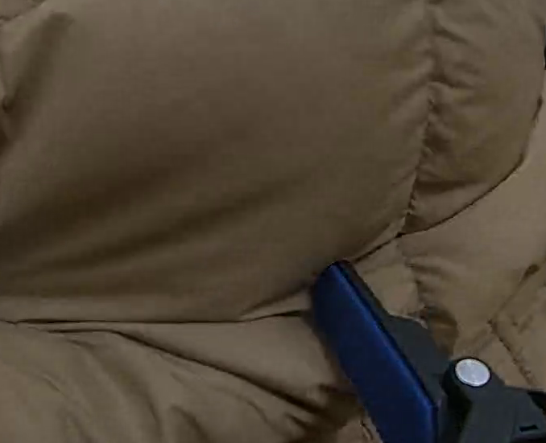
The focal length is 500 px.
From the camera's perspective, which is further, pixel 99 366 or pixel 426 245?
pixel 426 245

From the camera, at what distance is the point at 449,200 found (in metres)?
0.14

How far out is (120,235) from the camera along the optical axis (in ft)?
0.33

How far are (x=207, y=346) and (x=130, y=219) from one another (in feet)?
0.11

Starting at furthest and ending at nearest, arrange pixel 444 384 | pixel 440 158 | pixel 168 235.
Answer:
pixel 440 158, pixel 168 235, pixel 444 384

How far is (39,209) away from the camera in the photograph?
90 mm

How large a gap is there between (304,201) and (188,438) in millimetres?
58

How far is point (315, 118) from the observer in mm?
104

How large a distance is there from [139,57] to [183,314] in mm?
58

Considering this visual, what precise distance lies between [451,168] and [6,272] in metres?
0.11

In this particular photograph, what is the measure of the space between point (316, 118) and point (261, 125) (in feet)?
0.04

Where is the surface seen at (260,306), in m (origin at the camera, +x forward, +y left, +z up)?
(0.120, 0.002, -0.020)

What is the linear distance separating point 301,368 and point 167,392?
0.03 metres

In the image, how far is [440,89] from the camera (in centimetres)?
11.9

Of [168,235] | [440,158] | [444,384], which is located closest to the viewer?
[444,384]

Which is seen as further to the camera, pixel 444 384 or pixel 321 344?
pixel 321 344

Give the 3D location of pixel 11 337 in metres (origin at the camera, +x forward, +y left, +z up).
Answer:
(0.095, 0.054, -0.027)

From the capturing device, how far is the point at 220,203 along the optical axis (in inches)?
4.10

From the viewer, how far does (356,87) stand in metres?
0.11

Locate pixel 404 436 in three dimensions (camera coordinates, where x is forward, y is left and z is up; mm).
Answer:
(84, -26, -39)

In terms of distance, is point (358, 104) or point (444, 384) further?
point (358, 104)

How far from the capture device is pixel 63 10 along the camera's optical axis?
0.08 m

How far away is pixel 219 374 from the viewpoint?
10.7 cm
